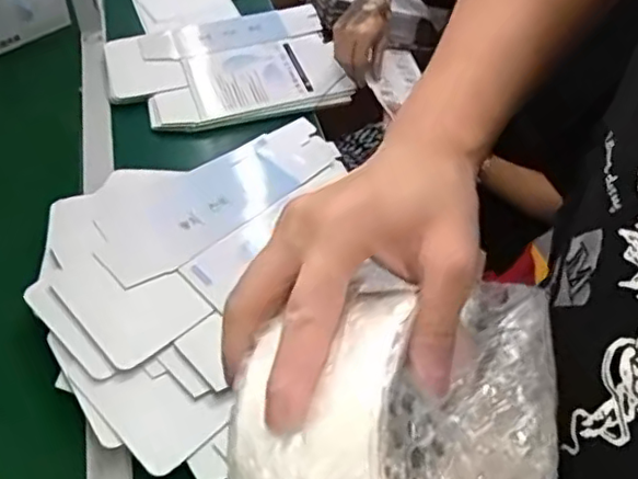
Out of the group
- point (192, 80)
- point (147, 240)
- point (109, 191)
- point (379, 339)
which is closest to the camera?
point (379, 339)

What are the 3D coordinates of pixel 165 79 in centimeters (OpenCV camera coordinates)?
(-23.5, -24.4, 102.3)

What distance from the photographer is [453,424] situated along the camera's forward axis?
1.045 ft

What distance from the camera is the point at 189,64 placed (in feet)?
3.444

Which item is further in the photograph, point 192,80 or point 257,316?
point 192,80

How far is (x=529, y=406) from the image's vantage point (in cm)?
31.9

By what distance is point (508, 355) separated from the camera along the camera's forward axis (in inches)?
13.18

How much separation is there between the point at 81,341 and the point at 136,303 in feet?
0.215

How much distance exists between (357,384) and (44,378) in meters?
0.553

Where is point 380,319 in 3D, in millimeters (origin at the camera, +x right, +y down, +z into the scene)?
(26, 35, 302)

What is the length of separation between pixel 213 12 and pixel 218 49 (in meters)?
0.148

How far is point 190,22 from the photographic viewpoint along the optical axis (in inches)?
44.75

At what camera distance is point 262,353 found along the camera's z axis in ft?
1.036

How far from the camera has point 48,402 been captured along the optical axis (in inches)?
28.57

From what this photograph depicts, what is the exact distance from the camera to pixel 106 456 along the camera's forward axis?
0.623 m

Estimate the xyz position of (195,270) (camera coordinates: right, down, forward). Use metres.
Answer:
(-0.133, 0.032, 0.725)

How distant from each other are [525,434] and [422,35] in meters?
1.546

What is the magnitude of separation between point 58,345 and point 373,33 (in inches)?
22.83

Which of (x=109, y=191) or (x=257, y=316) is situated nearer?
(x=257, y=316)

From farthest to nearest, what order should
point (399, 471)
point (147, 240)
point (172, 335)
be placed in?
point (147, 240) → point (172, 335) → point (399, 471)

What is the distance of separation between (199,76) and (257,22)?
0.537 ft

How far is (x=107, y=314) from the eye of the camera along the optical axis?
27.32 inches
